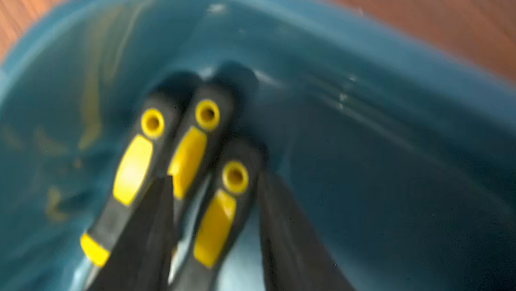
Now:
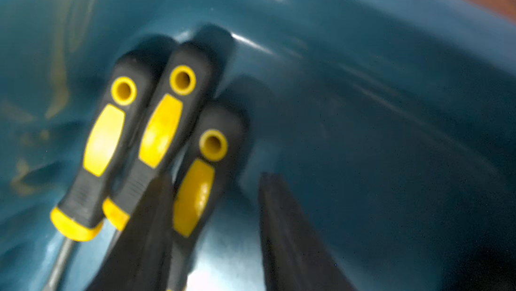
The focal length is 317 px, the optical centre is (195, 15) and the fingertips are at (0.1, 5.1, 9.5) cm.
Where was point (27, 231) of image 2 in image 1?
[56, 257]
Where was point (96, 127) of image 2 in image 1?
[125, 157]
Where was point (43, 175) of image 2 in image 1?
[74, 203]
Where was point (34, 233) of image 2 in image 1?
[63, 259]
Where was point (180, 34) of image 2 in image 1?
[204, 70]
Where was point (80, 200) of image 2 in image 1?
[108, 227]
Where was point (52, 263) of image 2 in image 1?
[78, 290]
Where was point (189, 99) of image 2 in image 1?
[212, 132]
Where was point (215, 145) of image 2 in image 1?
[237, 178]
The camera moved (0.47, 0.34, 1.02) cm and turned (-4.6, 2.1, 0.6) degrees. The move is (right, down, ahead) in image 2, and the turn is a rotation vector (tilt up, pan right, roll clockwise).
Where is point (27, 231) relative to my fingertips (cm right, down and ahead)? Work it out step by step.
In image 1: (56, 257)
Lens distortion: small
Corrected for the turn = (56, 257) rotated by (4.6, -2.1, -0.6) degrees = (52, 224)
Shift in x = 52 - 27 = 25 px
Pixels from centre = 52 - 195 = -143 px
Depth = (focal length · move right - pixels from centre · move ahead) / shift = (317 · 0.47 - (-143) · 1.02) / 25 = (148.99 - (-145.86)) / 25 = 294.85 / 25 = 11.8 cm
Right of the camera ≈ -6.3 cm
Down from the camera ≈ 7.5 cm
From the fingertips = (right, down, depth) - fingertips = (-6.3, 7.5, 11.8) - (0.1, 5.1, 9.5) = (-6.4, 2.4, 2.3) cm
If I closed now, would that point be between the fingertips? no
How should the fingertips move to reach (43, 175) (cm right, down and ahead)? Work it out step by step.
In image 1: (74, 203)
Lens distortion: small
Corrected for the turn = (74, 203) rotated by (4.6, -2.1, -0.6) degrees = (68, 174)
Shift in x = 68 - 43 = 25 px
Pixels from centre = 68 - 195 = -127 px
Depth = (focal length · move right - pixels from centre · move ahead) / shift = (317 · 0.47 - (-127) · 1.02) / 25 = (148.99 - (-129.54)) / 25 = 278.53 / 25 = 11.1 cm
Right of the camera ≈ -5.4 cm
Down from the camera ≈ 5.3 cm
From the fingertips = (right, down, depth) - fingertips = (-5.4, 5.3, 11.1) - (0.1, 5.1, 9.5) = (-5.5, 0.2, 1.6) cm
If I closed now, would that point be between the fingertips? no
